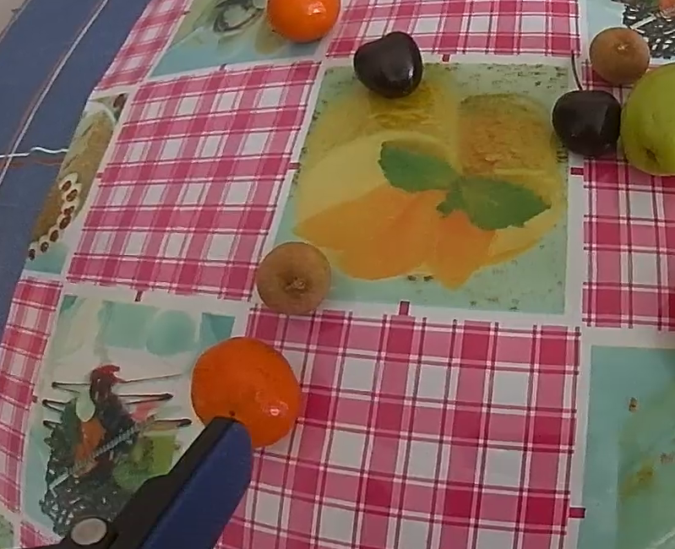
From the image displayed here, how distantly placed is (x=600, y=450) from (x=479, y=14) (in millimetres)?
209

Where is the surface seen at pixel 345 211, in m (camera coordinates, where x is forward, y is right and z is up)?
(0.211, 0.003, 0.025)

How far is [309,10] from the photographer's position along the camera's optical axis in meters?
0.236

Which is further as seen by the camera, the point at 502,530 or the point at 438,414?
the point at 438,414

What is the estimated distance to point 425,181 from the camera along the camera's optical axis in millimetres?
204

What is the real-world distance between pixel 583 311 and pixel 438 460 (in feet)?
0.235

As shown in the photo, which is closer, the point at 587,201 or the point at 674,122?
the point at 674,122

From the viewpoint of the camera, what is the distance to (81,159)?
0.955 feet

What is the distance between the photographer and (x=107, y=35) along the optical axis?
1.138 feet

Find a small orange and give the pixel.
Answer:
[244, 388]

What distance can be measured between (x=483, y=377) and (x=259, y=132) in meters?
0.156

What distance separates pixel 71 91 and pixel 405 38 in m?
0.262

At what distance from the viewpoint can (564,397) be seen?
6.12 inches

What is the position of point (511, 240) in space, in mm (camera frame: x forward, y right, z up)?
(182, 63, 13)

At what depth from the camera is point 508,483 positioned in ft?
0.498

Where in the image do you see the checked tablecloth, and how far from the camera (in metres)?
(421, 377), 0.175 metres

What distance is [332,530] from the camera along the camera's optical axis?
165 millimetres

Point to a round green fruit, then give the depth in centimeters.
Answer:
[672,117], 14.4 centimeters

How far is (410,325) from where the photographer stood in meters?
0.183

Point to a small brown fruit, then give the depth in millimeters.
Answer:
[621,55], 174 millimeters
